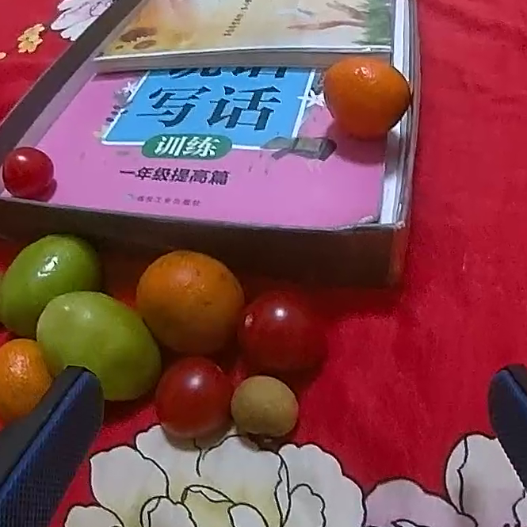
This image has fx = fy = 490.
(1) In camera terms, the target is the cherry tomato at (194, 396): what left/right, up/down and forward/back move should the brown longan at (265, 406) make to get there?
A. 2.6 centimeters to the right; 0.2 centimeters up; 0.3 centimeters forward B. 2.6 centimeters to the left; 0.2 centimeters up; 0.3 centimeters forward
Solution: B
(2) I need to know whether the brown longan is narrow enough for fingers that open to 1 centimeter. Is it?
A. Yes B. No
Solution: B
